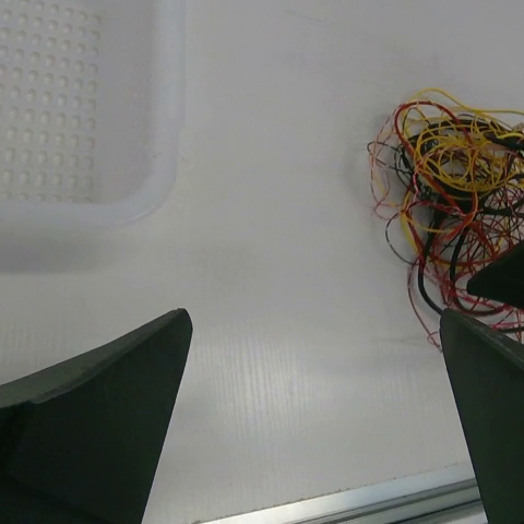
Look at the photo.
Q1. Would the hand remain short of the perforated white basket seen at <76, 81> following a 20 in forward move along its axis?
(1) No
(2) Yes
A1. 1

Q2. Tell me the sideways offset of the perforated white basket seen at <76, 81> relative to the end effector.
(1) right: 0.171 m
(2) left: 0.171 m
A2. 2

